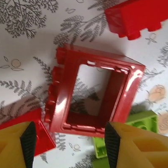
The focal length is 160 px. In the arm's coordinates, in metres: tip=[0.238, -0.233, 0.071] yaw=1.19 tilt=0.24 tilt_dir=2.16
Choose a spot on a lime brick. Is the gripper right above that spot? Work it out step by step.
Lime brick: at (142, 121)
Where the gripper would land: (65, 106)
Offset right in the image ~ 0.077 m
Offset up in the image ~ -0.034 m
Image right, in the arm's axes = (cos(yaw), sin(yaw)) = (cos(1.19), sin(1.19)) = (0.372, 0.928)
Image up, in the arm's axes = (-sin(yaw), cos(yaw)) = (-0.928, 0.372)
Move = offset right * image right + offset up * image up = 0.077 * (0.372, 0.928) + (-0.034) * (-0.928, 0.372) = (0.060, 0.059) m
New position = tip + move = (0.238, -0.233) + (0.060, 0.059) = (0.298, -0.174) m
Distance to move = sqrt(0.060**2 + 0.059**2) = 0.084 m
Lined up (within 0.02 m)? 0.084 >= 0.02, so no
